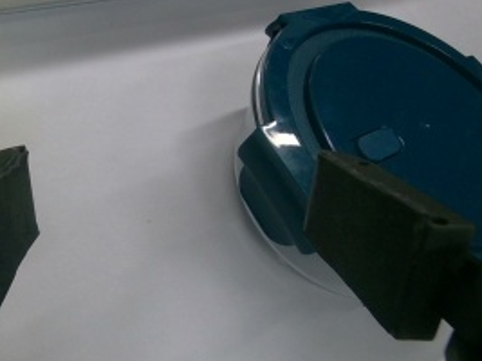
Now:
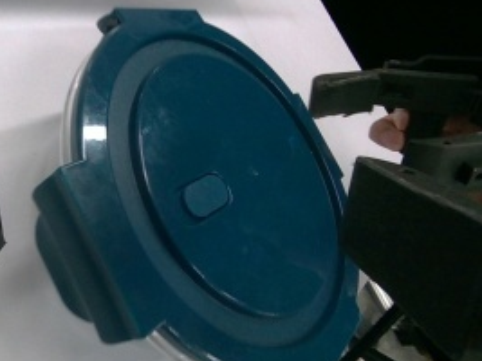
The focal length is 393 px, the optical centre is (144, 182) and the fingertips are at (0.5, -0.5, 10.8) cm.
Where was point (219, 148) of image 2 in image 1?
[387, 106]
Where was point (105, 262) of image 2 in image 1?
[302, 188]
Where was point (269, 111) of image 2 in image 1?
[436, 72]
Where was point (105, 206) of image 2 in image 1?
[295, 151]
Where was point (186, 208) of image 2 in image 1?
[362, 154]
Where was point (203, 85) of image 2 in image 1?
[365, 56]
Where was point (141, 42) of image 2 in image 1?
[305, 36]
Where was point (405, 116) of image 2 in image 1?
out of view
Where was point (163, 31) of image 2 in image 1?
[322, 24]
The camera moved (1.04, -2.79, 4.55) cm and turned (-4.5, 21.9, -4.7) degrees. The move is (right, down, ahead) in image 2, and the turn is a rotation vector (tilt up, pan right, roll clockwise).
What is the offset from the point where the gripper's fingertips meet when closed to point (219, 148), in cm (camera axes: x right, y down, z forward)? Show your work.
In image 1: (387, 106)
Lens distortion: small
Corrected for the turn = (387, 106) rotated by (4.5, -21.9, 4.7) degrees = (220, 98)
Disparity in y = 98 - 148 = -50 px
Pixels from centre = 98 - 182 = -84 px
Depth = (focal length * move down - pixels from centre * move ahead) / disparity = (393 * (-2.79) - (-84) * 4.55) / (-50) = (-1096.47 - (-382.2)) / (-50) = -714.27 / (-50) = 14.3 cm
Right of the camera = (x - centre x) * depth / focal length = (219 - 144) * 14.3 / 393 = 2.7 cm
Down from the camera = (y - centre y) * depth / focal length = (148 - 182) * 14.3 / 393 = -1.2 cm
Offset = (right, down, depth) - fingertips = (2.7, -1.2, 14.3) - (0.5, -0.5, 10.8) = (2.2, -0.7, 3.5) cm
Is that point where the fingertips would close? no
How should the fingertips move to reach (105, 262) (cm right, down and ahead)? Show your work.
In image 1: (302, 188)
Lens distortion: small
Corrected for the turn = (302, 188) rotated by (4.5, -21.9, 4.7) degrees = (144, 164)
Disparity in y = 164 - 262 = -98 px
Pixels from centre = 164 - 182 = -18 px
Depth = (focal length * move down - pixels from centre * move ahead) / disparity = (393 * (-2.79) - (-18) * 4.55) / (-98) = (-1096.47 - (-81.9)) / (-98) = -1014.57 / (-98) = 10.4 cm
Right of the camera = (x - centre x) * depth / focal length = (105 - 144) * 10.4 / 393 = -1.0 cm
Down from the camera = (y - centre y) * depth / focal length = (262 - 182) * 10.4 / 393 = 2.1 cm
Offset = (right, down, depth) - fingertips = (-1.0, 2.1, 10.4) - (0.5, -0.5, 10.8) = (-1.5, 2.6, -0.4) cm
Is that point where the fingertips would close? no
